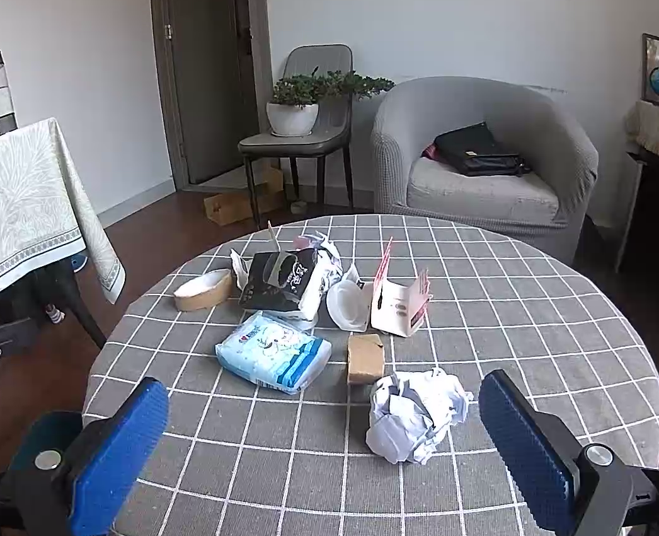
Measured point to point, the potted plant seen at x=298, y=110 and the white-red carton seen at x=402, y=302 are 1331 mm apart.
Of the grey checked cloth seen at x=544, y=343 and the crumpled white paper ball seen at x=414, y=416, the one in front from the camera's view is the crumpled white paper ball.
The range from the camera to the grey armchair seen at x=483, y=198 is 1062 mm.
